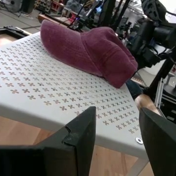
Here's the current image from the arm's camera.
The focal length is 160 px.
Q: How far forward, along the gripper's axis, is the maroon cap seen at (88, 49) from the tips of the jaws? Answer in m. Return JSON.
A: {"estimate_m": 0.201}
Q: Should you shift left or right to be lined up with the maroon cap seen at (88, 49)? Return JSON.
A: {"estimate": "left"}
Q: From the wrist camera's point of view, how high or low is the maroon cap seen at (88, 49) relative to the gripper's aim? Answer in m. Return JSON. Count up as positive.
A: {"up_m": 0.026}
